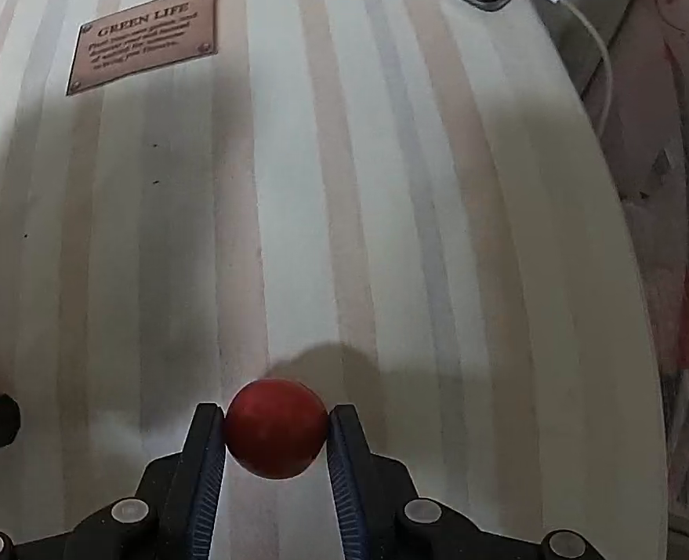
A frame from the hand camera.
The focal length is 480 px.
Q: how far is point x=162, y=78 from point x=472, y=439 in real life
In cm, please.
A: I get 17.8 centimetres.
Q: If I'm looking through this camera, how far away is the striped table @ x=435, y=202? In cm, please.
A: About 15.8 centimetres.
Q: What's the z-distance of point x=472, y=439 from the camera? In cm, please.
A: Estimated at 13.8 centimetres.
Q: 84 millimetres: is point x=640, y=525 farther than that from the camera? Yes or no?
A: Yes
